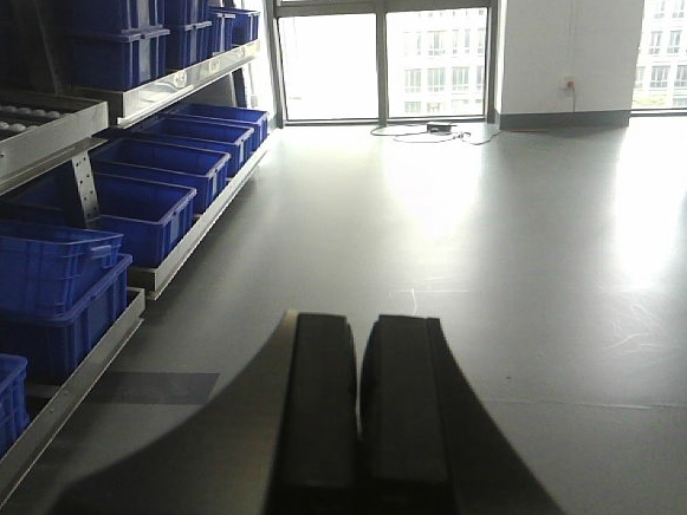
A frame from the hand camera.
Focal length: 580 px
- What's the range from the camera to pixel 39,79? Tell me briefly.
- Roughly 1.46 m from the viewpoint.
- How far is pixel 587,443 from me, looking through this camera? Tell me briefly.
- 1.40 m from the camera.
- From where this photo was taken, how far away is pixel 487,431? Tell me briefly.
- 0.09 m from the camera.
- What distance separates pixel 250,255 from the camera? Answer in a sentence.
- The depth is 2.54 m.
- does the camera sit more than 6 m from pixel 452,163
True or false?
- False
- In the actual world, pixel 250,255 is how far from pixel 616,349? Tell me briefly.
- Best guess: 1.49 m.
- Between pixel 487,431 and pixel 39,79, how far is it? Tell me briefly.
- 1.65 m
- How far off is pixel 616,349 from whoever took this picture? Tell me briefly.
- Approximately 1.68 m.
